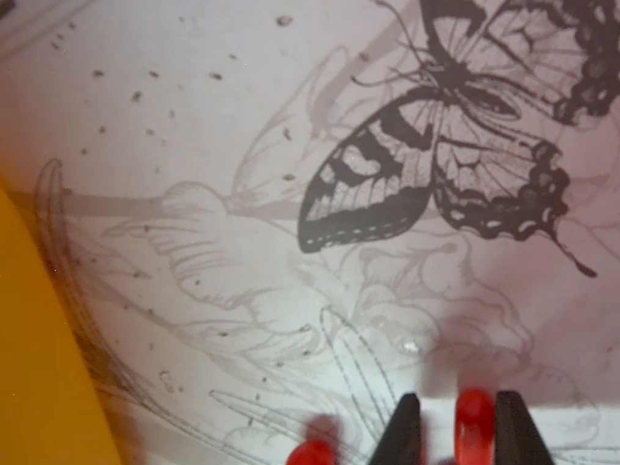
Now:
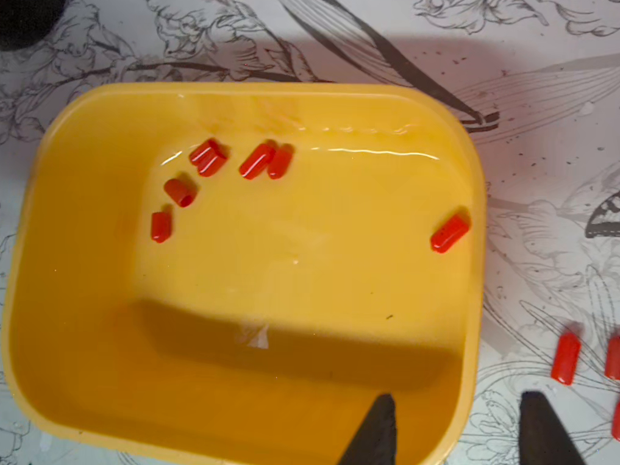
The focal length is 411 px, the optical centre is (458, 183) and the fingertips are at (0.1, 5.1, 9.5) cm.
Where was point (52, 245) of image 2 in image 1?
out of view
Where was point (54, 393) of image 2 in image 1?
out of view
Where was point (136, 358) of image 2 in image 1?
out of view
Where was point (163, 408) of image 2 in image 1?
out of view
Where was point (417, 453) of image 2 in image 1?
out of view
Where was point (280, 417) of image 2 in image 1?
out of view
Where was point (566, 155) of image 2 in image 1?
[204, 57]
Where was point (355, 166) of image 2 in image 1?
out of view
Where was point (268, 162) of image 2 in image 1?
out of view
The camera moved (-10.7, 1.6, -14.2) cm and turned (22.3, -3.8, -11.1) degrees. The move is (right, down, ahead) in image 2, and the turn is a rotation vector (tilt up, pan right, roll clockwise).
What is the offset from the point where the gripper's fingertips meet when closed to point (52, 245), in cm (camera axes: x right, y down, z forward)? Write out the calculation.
Same point in image 1: out of view, so can't triangulate
Depth by eye ≈ 22.8 cm
Right of the camera ≈ -22.6 cm
Down from the camera ≈ 3.2 cm
Offset = (right, down, depth) - fingertips = (-22.6, 3.2, 22.8) - (0.1, 5.1, 9.5) = (-22.7, -1.9, 13.3) cm
Would the fingertips close on that exact spot? no
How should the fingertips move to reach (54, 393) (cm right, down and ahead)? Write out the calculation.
Same point in image 1: out of view, so can't triangulate
Depth by eye ≈ 21.0 cm
Right of the camera ≈ -20.7 cm
Down from the camera ≈ 10.0 cm
Offset = (right, down, depth) - fingertips = (-20.7, 10.0, 21.0) - (0.1, 5.1, 9.5) = (-20.8, 4.9, 11.5) cm
Would the fingertips close on that exact spot? no
